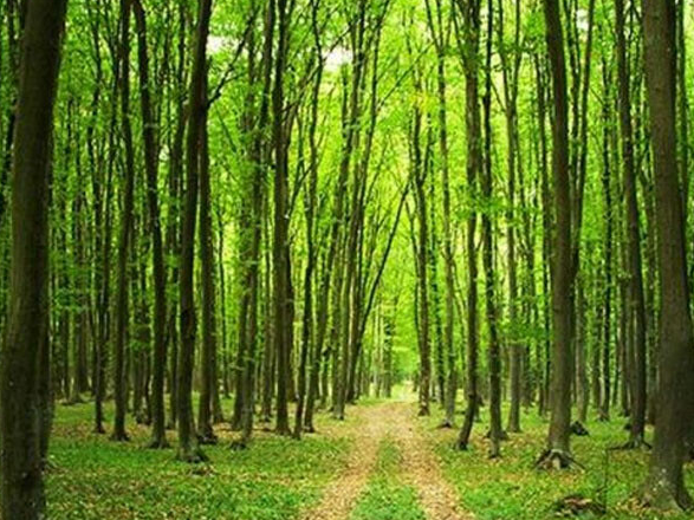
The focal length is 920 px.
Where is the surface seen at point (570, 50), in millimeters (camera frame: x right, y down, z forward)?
(5947, -5579, 24287)

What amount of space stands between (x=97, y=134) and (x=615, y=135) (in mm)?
16304

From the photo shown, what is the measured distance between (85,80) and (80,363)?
14634 millimetres

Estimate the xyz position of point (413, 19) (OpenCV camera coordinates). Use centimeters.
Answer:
(220, -796, 3042)

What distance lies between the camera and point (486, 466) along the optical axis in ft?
66.4

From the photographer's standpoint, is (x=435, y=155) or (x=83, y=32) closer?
(x=83, y=32)

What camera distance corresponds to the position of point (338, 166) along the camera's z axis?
34258 millimetres

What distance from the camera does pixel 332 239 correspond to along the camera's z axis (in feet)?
101

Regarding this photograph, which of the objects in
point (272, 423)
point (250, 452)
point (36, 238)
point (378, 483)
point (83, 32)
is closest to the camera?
point (36, 238)

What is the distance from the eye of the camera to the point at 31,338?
7.40 m

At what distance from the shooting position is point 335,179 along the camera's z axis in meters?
36.5

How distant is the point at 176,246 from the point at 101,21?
7.62 meters

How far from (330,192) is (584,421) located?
42.8 feet

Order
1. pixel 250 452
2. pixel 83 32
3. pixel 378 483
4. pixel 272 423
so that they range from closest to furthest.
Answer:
pixel 378 483
pixel 250 452
pixel 83 32
pixel 272 423

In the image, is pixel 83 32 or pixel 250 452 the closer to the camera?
pixel 250 452

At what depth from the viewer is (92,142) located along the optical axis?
1196 inches

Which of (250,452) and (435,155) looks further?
(435,155)

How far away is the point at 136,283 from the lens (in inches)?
1215

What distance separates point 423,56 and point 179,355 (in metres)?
14.9

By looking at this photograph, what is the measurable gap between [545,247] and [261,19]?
435 inches

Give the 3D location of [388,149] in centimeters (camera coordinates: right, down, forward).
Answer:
(168, -446, 3714)

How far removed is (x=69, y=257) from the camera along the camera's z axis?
83.8 feet

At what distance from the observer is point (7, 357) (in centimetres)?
736
